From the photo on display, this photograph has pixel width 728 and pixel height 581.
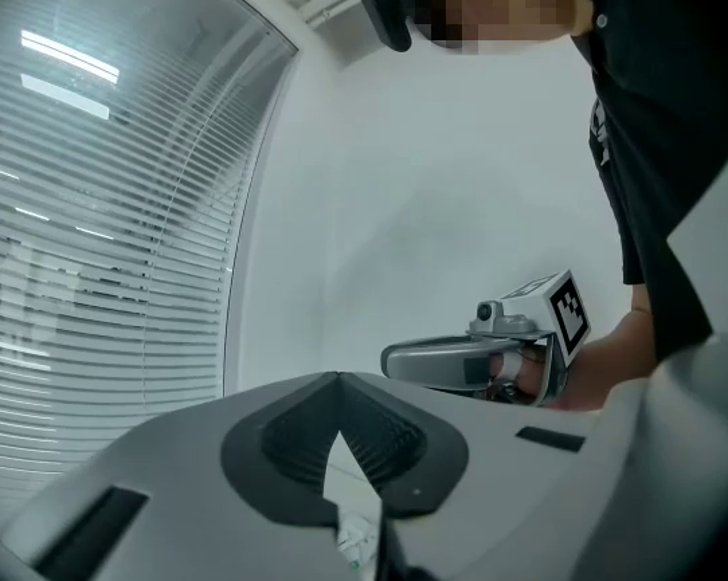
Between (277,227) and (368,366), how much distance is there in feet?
1.558

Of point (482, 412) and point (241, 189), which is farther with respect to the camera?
point (241, 189)

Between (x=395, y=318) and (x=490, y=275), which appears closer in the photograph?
(x=490, y=275)

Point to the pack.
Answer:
(355, 540)

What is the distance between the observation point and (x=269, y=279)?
47.8 centimetres

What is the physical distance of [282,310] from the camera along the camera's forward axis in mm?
511

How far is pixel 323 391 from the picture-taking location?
9.2 cm

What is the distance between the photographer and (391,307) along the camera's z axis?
0.570 metres

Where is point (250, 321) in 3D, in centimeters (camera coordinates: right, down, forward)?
(-26.2, 7.6, 42.9)

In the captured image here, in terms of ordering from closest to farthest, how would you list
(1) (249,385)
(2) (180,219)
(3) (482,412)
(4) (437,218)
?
(3) (482,412) < (2) (180,219) < (1) (249,385) < (4) (437,218)

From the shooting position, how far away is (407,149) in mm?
574

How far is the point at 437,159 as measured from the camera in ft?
1.715

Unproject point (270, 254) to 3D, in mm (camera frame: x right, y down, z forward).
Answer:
(-241, -92, 483)

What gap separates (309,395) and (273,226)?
51.4 cm

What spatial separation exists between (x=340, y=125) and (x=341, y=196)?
417 mm

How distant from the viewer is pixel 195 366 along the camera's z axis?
12.86 inches

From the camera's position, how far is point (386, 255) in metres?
0.585

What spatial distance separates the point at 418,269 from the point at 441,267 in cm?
6.0
